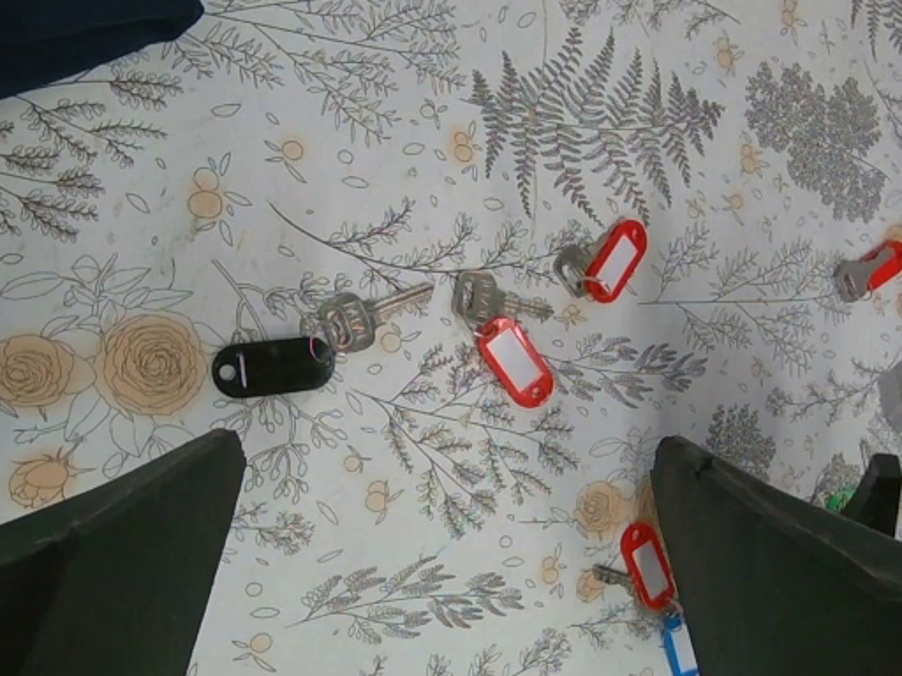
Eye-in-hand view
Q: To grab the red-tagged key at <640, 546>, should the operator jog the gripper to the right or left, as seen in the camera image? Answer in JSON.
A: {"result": "right"}
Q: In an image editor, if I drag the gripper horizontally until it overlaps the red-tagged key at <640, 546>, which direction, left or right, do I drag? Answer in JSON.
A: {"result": "right"}
